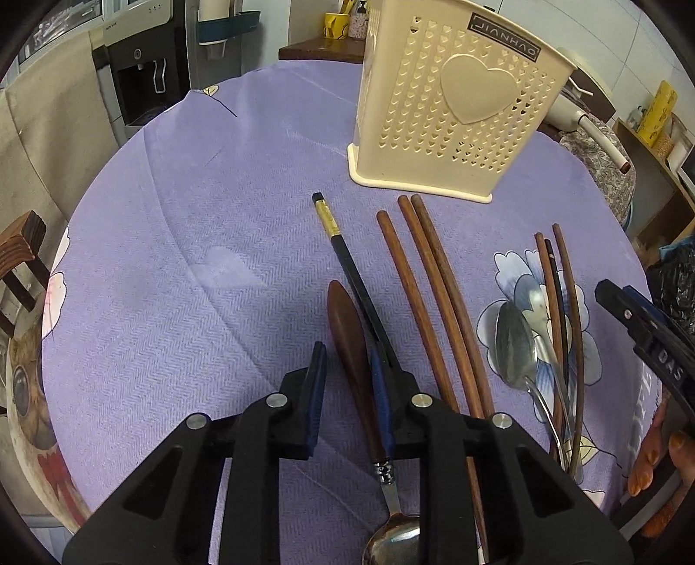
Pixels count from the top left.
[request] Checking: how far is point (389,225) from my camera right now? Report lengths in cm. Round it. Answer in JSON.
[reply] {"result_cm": 17}
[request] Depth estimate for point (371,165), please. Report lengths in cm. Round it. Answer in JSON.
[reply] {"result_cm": 18}
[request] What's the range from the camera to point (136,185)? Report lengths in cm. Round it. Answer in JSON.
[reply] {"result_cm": 17}
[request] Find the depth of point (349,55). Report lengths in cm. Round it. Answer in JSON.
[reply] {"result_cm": 49}
